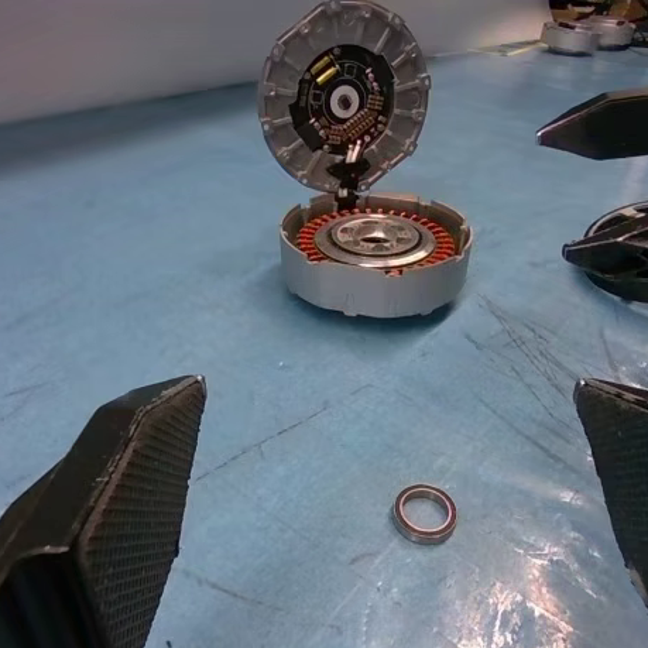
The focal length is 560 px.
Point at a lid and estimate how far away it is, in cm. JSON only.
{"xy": [345, 84], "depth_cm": 28.5}
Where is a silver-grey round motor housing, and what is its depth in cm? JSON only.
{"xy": [369, 290], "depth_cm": 25.2}
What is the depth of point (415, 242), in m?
0.28
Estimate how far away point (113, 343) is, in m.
0.25
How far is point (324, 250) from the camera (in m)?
0.27
